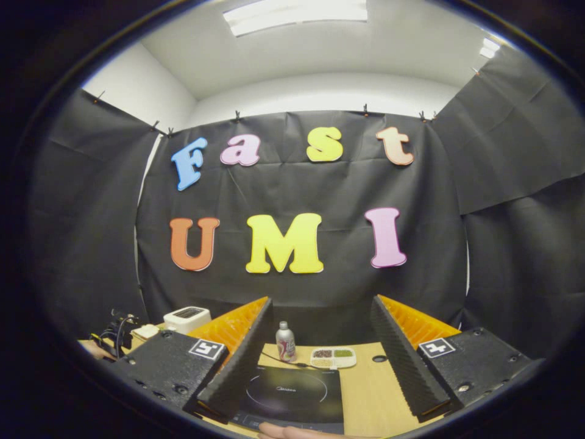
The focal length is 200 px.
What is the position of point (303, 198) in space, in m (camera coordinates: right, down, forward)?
(0.051, -0.118, 0.963)

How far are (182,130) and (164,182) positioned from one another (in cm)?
51.8

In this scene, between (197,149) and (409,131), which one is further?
(197,149)

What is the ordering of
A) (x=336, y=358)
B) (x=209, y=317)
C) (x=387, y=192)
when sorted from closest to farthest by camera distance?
(x=336, y=358) < (x=209, y=317) < (x=387, y=192)

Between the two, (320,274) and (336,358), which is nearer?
(336,358)

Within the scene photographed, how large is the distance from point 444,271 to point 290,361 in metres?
0.818

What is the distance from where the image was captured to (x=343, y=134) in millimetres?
1028

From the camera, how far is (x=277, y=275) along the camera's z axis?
0.877 m

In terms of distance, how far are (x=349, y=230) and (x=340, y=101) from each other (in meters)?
1.564

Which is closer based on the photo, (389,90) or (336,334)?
(336,334)

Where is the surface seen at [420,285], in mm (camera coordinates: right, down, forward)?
(592, 354, 733)

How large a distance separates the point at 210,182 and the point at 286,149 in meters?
0.482

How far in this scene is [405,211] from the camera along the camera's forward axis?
81.9 cm

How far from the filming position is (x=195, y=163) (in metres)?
1.110

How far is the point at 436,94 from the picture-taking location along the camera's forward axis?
1.409 metres

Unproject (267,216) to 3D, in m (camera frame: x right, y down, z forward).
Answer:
(-0.125, -0.019, 0.963)

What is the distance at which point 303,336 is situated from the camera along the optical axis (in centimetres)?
77.5

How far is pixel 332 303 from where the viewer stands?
31.23 inches

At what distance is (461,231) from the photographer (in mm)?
707

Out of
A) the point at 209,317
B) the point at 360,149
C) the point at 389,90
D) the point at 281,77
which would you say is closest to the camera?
the point at 209,317

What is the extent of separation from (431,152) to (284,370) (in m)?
1.347

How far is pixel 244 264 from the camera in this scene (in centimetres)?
90.8

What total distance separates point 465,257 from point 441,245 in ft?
0.561
